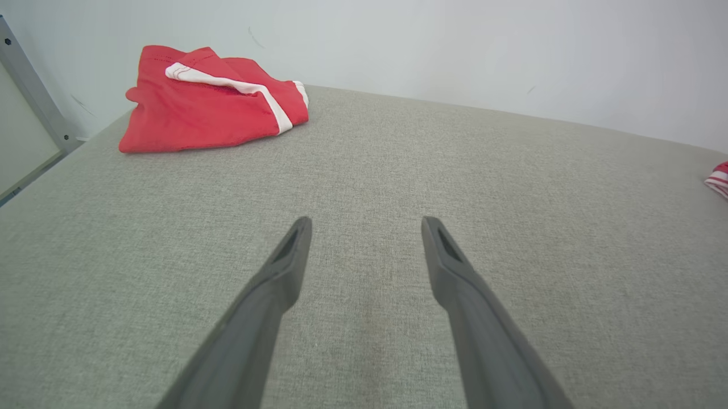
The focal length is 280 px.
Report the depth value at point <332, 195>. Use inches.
Approximately 8.7 inches
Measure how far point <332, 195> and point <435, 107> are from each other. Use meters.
Approximately 0.240 meters
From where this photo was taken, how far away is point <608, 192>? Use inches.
Approximately 10.4 inches
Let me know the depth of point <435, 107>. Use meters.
Approximately 0.386 meters
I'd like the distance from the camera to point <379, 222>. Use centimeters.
Approximately 20.6 centimeters
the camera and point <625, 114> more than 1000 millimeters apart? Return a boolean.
False
